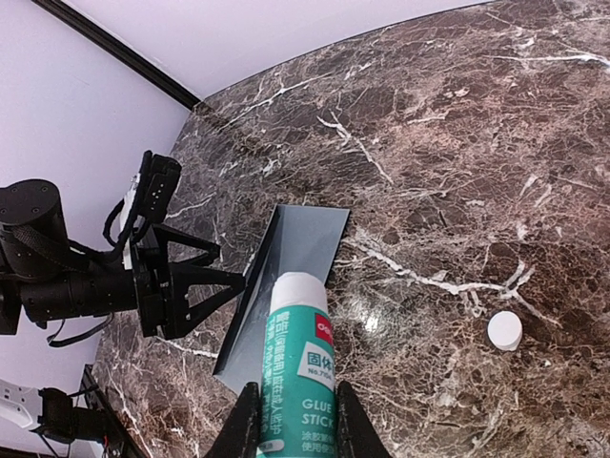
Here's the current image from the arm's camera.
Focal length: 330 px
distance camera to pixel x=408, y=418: 20.7 cm
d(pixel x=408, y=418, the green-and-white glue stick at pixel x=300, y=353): 17.7 cm
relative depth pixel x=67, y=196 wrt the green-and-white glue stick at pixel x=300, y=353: 50.8 cm
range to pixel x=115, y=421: 43.8 cm
